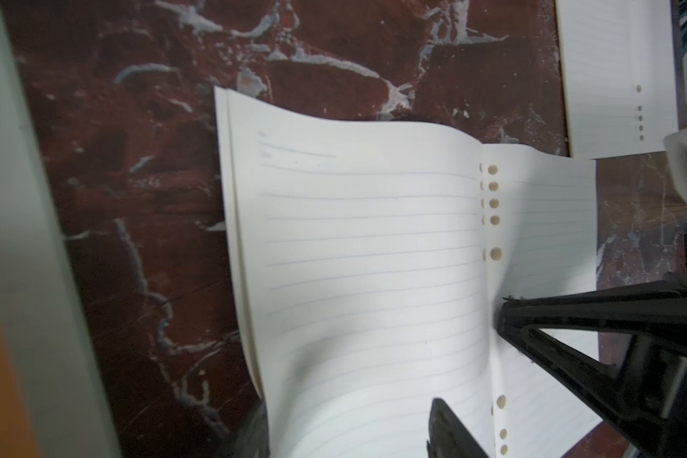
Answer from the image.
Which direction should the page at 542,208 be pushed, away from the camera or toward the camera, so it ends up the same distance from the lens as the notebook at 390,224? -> toward the camera
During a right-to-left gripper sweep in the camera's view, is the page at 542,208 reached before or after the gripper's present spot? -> before
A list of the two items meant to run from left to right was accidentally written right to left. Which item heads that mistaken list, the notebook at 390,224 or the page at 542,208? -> the page
